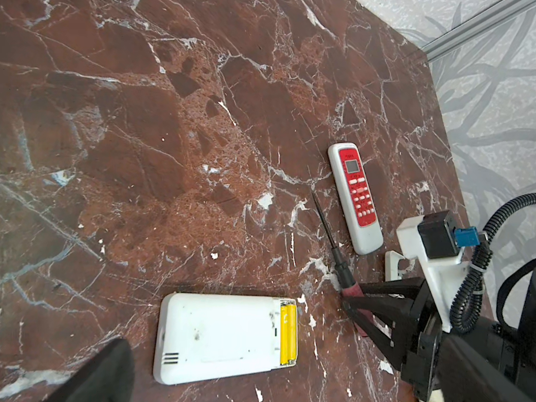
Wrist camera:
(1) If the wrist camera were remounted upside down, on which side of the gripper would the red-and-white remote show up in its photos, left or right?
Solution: left
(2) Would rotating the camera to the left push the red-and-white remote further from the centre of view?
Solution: yes
